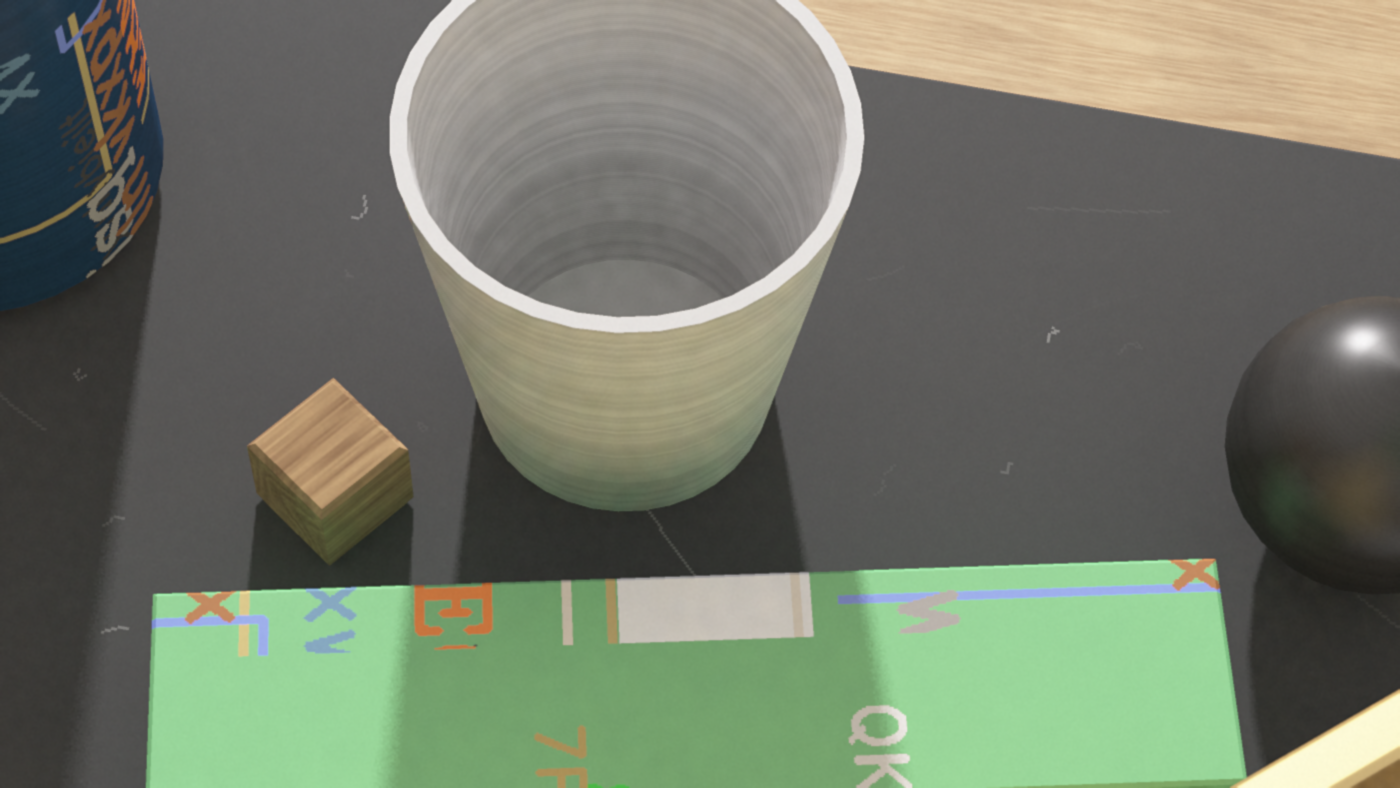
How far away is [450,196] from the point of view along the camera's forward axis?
60.6cm

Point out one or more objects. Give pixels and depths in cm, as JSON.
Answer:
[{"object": "cup", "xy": [625, 221], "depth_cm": 65.2}]

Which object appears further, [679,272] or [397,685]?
[679,272]

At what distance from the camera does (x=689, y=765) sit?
0.573 meters

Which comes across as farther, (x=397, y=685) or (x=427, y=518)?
(x=427, y=518)

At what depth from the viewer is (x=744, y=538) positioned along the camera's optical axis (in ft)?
2.084

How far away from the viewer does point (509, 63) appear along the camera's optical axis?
605 millimetres

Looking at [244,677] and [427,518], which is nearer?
[244,677]

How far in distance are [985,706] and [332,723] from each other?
116mm

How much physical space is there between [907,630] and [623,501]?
7.3 cm

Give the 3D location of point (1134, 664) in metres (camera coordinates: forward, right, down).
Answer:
(0.585, 0.078, 0.049)

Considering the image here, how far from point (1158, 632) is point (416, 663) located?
13.4 centimetres

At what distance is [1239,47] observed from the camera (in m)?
1.693

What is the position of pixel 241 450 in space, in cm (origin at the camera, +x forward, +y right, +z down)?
(64.2, -9.1, 1.1)

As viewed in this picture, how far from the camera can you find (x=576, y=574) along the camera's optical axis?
631 millimetres

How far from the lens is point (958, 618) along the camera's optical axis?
1.930ft

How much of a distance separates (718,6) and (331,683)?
0.468ft

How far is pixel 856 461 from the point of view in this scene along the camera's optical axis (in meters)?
0.644
